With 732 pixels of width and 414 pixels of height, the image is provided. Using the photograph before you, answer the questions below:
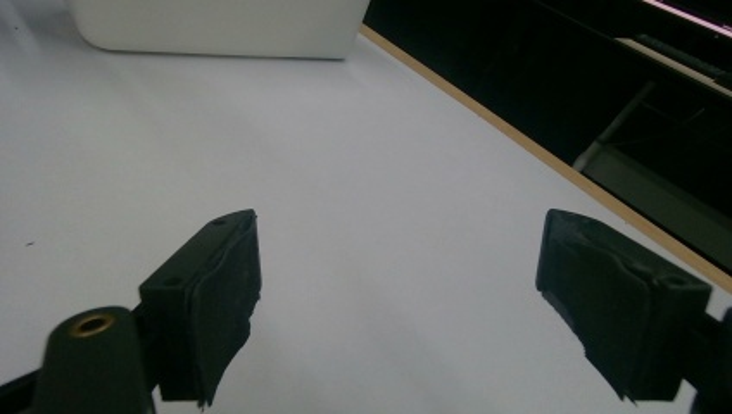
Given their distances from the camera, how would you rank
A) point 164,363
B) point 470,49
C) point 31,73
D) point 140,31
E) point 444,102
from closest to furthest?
point 164,363 → point 31,73 → point 140,31 → point 444,102 → point 470,49

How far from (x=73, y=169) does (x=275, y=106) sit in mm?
160

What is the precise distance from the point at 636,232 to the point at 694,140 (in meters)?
1.538

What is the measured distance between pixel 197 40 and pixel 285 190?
184 mm

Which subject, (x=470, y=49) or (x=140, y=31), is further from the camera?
(x=470, y=49)

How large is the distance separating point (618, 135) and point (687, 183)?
1.184 feet

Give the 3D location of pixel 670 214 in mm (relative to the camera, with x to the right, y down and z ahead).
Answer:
(1217, 26, 1475)

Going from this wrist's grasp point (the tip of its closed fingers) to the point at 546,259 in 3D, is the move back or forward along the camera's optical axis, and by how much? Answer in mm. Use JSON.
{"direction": "back", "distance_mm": 18}

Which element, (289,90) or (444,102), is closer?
(289,90)

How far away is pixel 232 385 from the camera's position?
0.153 metres

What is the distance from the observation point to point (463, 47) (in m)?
1.524

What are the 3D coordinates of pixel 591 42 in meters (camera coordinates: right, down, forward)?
(0.599, -0.439, 0.981)

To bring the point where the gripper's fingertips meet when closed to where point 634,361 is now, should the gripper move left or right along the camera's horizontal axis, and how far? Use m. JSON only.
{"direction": "right", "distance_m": 0.041}

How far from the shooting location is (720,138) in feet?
4.698

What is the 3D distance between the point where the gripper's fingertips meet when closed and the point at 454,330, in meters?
0.123

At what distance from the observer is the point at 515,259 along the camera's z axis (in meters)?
0.277

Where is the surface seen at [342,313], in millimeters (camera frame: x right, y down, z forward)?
(-11, 55, 195)

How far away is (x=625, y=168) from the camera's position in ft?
5.011

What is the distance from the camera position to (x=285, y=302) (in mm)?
189

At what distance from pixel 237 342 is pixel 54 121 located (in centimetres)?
23.1

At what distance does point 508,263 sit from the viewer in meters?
0.272

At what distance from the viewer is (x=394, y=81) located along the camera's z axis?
456 mm

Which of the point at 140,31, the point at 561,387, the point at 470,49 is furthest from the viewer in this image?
the point at 470,49

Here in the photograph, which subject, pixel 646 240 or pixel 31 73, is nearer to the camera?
pixel 31 73

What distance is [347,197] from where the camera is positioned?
266 mm

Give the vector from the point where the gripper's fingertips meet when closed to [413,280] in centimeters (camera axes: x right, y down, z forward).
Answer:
(2.1, 3.6, 11.7)
